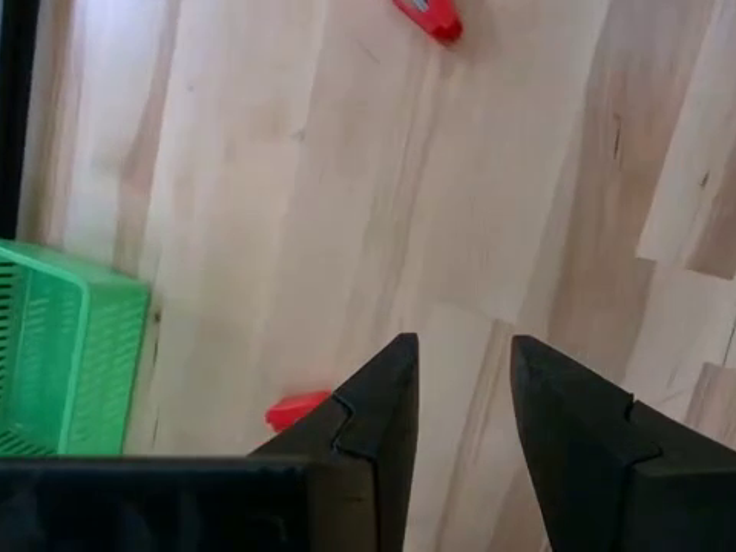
Query: What's the horizontal offset of the basket at x=34, y=313 from the tool tip in this view?
Result: left 26.1 centimeters
Query: What's the approach-axis offset to the basket at x=34, y=313 from the fingertips?
Result: 19.5 centimeters
